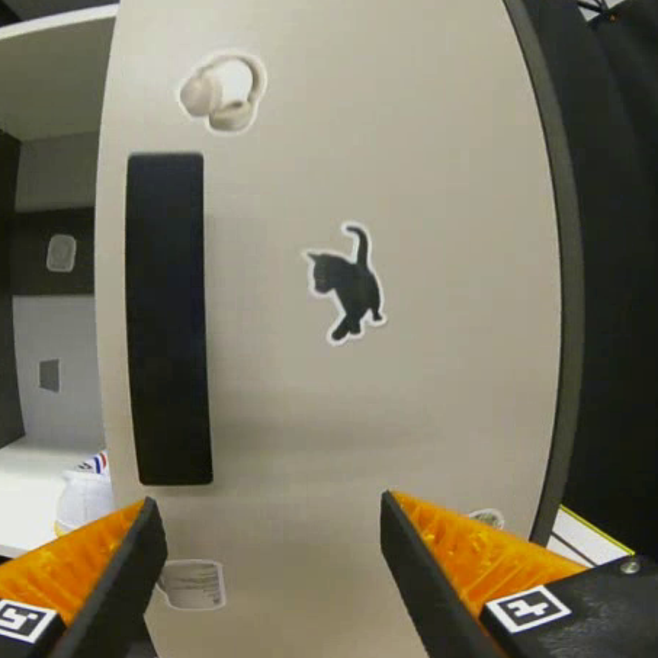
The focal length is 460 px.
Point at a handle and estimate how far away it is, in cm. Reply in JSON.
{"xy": [169, 320], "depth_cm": 16.0}
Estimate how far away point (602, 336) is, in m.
0.710
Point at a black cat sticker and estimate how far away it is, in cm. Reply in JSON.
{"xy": [346, 282], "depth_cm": 20.8}
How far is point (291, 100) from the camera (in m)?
0.211
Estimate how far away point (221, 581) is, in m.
0.194
